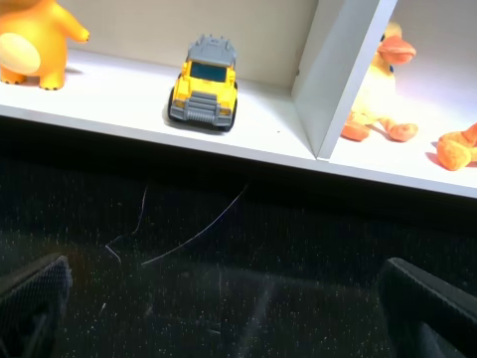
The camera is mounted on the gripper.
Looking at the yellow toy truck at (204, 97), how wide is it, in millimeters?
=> 54 mm
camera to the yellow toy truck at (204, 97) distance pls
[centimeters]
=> 28.2 cm
